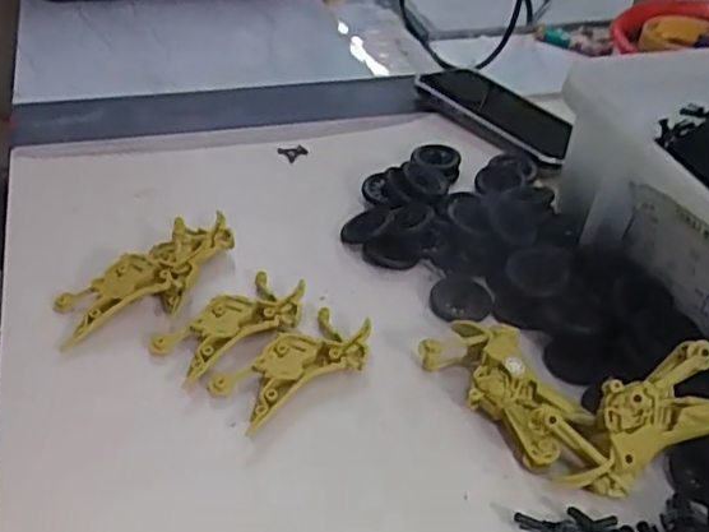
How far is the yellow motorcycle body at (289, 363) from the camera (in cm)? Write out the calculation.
Opposite edges: (207, 387), (370, 323)
Real size: about 10.0 cm
Size in pixels = sqrt((370 - 207)^2 + (387 - 323)^2) = 175 px
Focal length: about 740 px
Depth = focal length * real size / size in pixels = 740 * 10.0 / 175 = 42.3 cm
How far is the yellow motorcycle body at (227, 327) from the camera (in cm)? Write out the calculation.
Opposite edges: (151, 351), (304, 283)
Real size: about 9.9 cm
Size in pixels = sqrt((304 - 151)^2 + (351 - 283)^2) = 167 px
Depth = focal length * real size / size in pixels = 740 * 9.9 / 167 = 43.9 cm
